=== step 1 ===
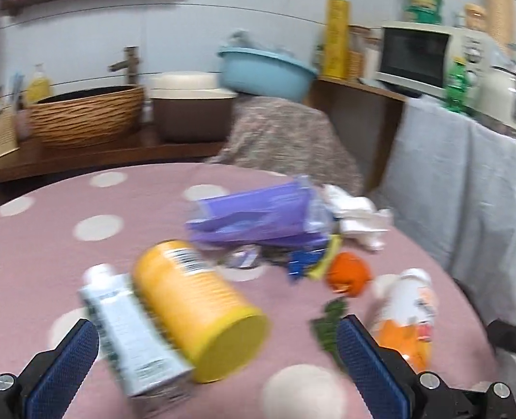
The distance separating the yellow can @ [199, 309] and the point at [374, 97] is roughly 117.5 cm.
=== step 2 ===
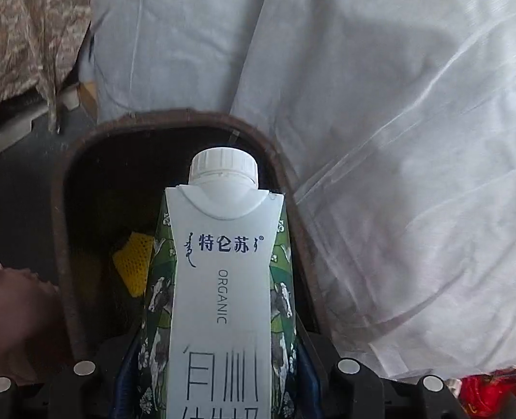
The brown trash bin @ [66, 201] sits 20.1 cm from the camera.
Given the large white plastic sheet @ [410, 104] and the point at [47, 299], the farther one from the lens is the point at [47, 299].
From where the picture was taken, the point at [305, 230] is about 28.1 cm away.
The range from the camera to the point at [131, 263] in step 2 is 45.0 cm.
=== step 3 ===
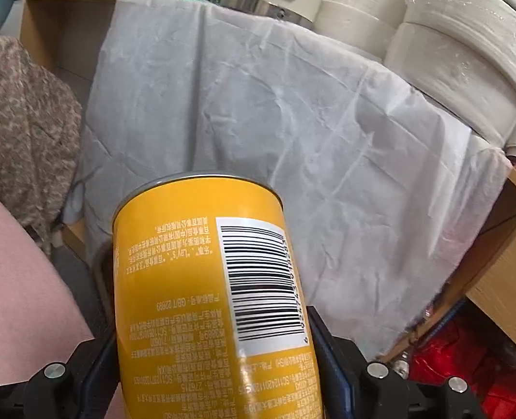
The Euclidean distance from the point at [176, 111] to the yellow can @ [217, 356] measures 46.2 cm.
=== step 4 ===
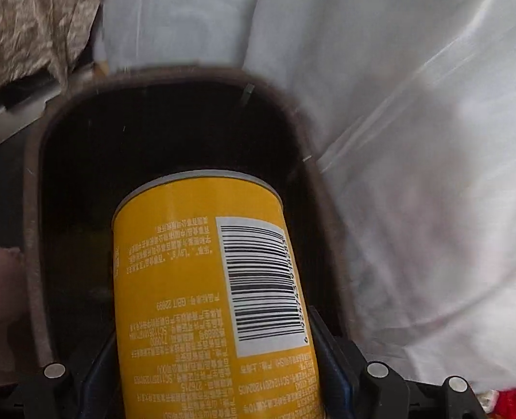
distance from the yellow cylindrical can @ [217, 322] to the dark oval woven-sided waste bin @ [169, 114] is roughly 21.7 cm
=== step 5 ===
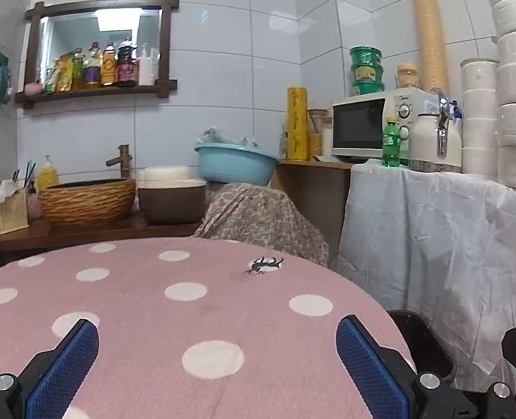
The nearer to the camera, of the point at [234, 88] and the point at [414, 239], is the point at [414, 239].
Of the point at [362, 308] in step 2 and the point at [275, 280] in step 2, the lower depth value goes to the point at [275, 280] in step 2.
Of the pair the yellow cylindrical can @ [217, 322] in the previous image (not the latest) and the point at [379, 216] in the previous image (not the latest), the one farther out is the point at [379, 216] in the previous image (not the latest).
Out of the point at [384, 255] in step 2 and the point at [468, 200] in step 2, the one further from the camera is the point at [384, 255] in step 2.
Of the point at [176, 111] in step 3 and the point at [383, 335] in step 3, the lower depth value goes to the point at [383, 335] in step 3.
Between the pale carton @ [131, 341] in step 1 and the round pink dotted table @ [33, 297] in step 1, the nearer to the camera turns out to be the pale carton.
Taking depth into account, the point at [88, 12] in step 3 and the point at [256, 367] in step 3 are 113.3 cm apart.
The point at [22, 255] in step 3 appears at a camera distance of 17.4 cm.
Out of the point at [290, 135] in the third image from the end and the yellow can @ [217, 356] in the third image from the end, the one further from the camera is the point at [290, 135] in the third image from the end.
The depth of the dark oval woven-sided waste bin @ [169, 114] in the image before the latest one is 24.3 cm.
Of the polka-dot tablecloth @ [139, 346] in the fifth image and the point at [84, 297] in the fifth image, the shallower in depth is the polka-dot tablecloth @ [139, 346] in the fifth image.
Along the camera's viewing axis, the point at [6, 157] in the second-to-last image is 60.9 cm out.
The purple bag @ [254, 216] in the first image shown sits 28.4 cm from the camera.
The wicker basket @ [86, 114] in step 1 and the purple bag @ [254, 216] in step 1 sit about 61.2 cm from each other.
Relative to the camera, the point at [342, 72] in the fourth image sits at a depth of 18.1 cm.
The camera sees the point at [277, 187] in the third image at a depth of 39.6 cm.
